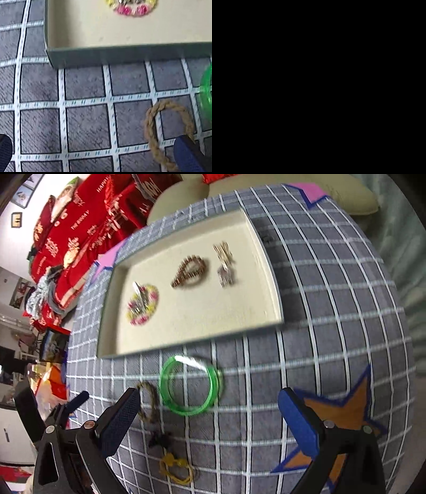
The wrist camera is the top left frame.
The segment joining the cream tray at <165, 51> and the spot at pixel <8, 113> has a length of 14cm.
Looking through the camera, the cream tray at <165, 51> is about 16cm away.
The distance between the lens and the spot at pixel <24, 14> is 18cm.
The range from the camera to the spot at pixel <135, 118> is 16cm.
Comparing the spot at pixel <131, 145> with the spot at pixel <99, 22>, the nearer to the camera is the spot at pixel <131, 145>.
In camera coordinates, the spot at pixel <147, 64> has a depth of 18cm.
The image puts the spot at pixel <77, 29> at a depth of 18cm.
